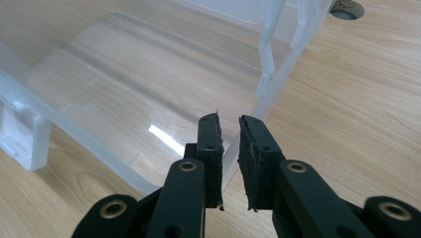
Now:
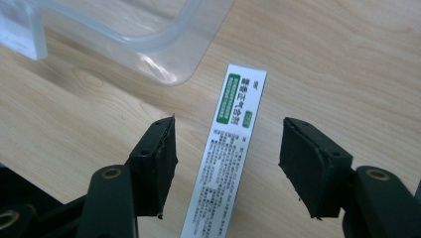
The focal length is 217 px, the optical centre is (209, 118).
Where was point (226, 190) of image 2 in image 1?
out of view
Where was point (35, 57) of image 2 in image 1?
[29, 166]
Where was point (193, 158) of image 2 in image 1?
out of view
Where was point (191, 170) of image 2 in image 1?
out of view
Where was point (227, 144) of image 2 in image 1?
out of view
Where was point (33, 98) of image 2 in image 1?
[16, 208]
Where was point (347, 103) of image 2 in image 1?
out of view
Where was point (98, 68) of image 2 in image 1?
[108, 176]
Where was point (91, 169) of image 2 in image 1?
out of view
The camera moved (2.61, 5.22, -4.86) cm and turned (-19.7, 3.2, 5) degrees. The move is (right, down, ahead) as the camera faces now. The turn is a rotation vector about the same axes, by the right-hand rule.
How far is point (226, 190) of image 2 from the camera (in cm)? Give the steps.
In image 1: out of view, so can't triangulate
Depth ≈ 13.4 cm
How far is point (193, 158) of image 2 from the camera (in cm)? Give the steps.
In image 1: out of view, so can't triangulate
Depth ≈ 23.3 cm
